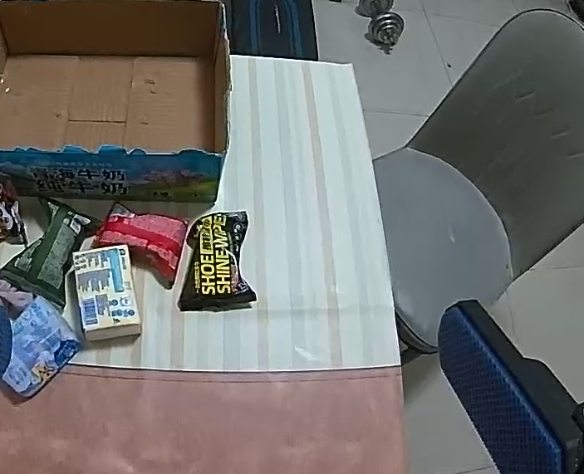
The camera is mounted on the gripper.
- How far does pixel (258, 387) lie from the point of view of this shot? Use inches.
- 20.4 in
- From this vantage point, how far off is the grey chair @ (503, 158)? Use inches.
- 37.3 in
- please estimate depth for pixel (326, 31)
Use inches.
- 67.8 in
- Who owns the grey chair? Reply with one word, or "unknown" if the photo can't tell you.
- Unknown
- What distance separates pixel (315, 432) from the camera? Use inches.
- 20.1 in
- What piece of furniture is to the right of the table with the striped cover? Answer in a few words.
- A grey chair
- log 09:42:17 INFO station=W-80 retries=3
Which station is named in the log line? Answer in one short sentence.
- The station in the log line is W-80.
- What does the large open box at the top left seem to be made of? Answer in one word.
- Cardboard
